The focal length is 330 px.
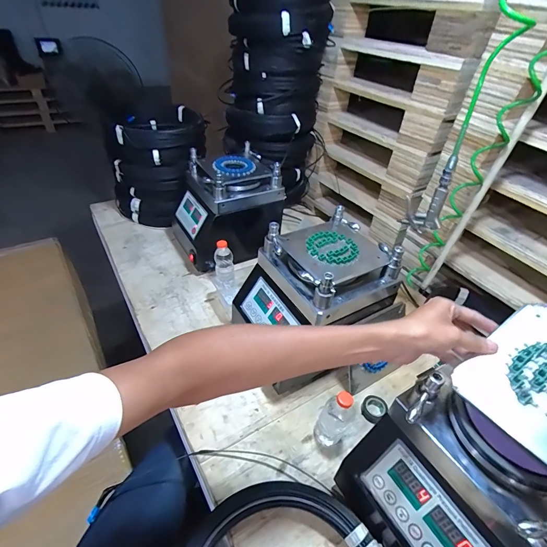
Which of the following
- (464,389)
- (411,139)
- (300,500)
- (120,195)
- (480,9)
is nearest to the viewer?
(464,389)

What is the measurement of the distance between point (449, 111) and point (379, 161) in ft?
0.986

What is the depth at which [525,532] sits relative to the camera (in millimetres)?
315

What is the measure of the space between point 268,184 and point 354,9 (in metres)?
0.693

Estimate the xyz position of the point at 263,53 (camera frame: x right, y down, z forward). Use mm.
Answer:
(-30, -682, 1013)

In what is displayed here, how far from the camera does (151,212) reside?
113.1 centimetres

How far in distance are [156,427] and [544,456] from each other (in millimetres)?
777

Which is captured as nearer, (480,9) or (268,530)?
(268,530)

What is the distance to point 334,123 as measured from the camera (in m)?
1.243

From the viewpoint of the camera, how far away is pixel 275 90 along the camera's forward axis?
1.092 metres

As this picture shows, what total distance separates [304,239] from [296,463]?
0.425 meters

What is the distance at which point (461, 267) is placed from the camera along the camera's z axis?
95.1 cm

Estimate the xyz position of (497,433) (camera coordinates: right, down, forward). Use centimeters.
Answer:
(26.7, 19.1, 39.0)

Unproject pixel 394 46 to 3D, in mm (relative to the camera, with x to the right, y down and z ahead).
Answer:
(367, -690, 991)

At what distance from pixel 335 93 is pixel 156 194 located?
0.761m

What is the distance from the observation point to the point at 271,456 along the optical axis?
0.600 meters

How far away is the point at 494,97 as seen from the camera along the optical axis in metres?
0.783

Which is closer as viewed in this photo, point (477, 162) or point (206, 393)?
point (206, 393)

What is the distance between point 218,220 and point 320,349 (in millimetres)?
600

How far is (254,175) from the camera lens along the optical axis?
2.992 feet

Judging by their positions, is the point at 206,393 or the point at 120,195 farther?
the point at 120,195

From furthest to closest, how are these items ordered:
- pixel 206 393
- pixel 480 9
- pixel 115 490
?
pixel 480 9 > pixel 115 490 > pixel 206 393

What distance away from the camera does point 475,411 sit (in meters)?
0.410
